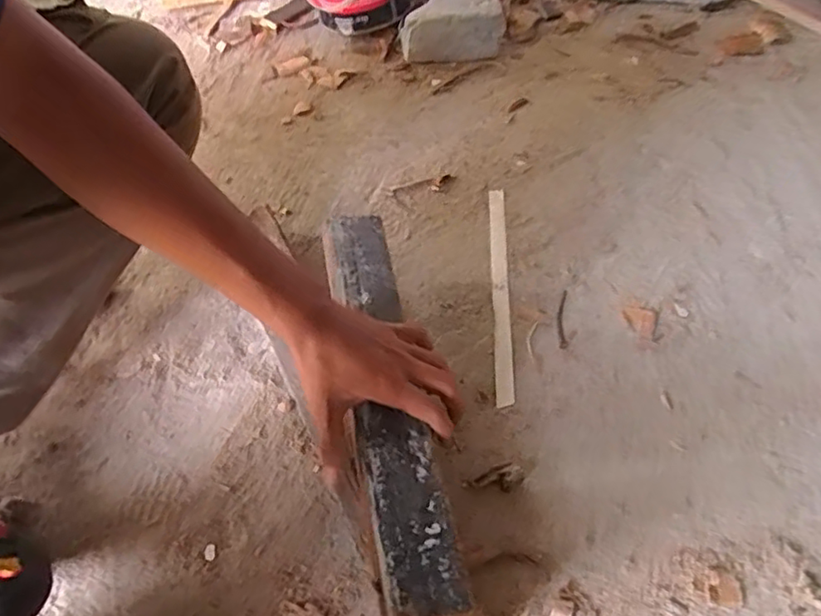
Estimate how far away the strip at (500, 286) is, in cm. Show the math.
Endpoints: (495, 189), (506, 409)
Actual span ≈ 23.5 cm
Span in the image = √((506 − 495)² + (409 − 189)²) = 220 px
Focal length ≈ 590 px
Depth = focal length × actual span ÷ span in the image = 590 × 23.5 ÷ 220 = 63.0 cm
